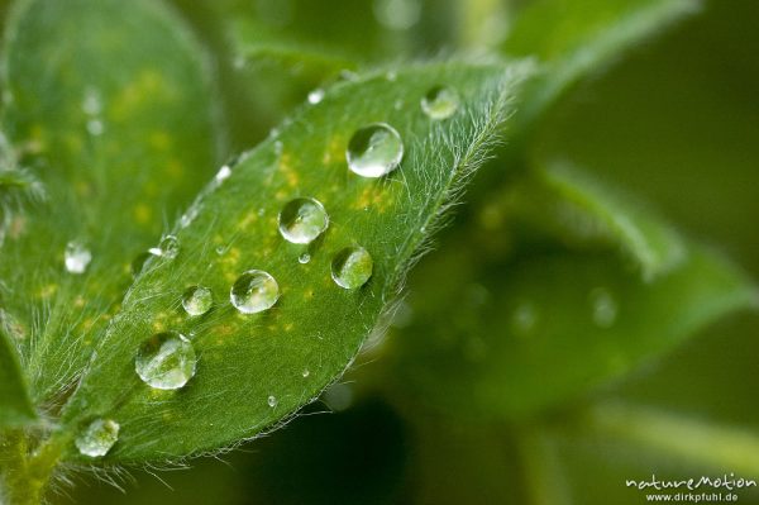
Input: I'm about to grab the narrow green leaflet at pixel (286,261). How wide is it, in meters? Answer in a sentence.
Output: The narrow green leaflet at pixel (286,261) is approximately 0.007 m in width.
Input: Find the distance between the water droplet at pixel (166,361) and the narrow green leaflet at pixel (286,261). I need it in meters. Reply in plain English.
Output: Straight-line distance, the water droplet at pixel (166,361) to the narrow green leaflet at pixel (286,261): 0.005 m.
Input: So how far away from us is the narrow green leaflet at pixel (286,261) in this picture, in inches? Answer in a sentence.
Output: The estimated depth of the narrow green leaflet at pixel (286,261) from the camera is 1.9 in.
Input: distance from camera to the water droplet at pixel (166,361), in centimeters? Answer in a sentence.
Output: From the lens, the water droplet at pixel (166,361) is about 4.6 cm away.
